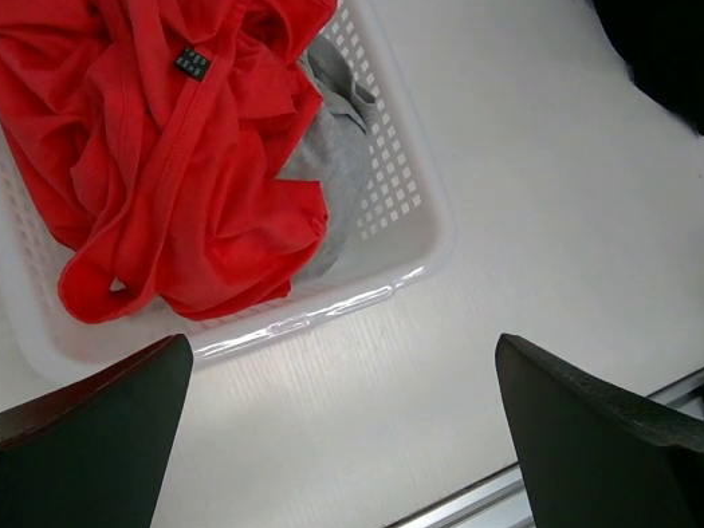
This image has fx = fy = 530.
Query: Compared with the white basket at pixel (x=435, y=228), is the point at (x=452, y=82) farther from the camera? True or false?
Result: true
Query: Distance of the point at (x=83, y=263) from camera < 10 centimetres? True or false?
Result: false
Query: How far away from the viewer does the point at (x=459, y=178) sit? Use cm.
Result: approximately 49 centimetres
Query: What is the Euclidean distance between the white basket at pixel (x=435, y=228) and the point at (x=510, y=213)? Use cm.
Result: approximately 17 centimetres
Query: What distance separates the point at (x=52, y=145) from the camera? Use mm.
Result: approximately 287 millimetres
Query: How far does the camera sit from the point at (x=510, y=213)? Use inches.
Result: approximately 19 inches
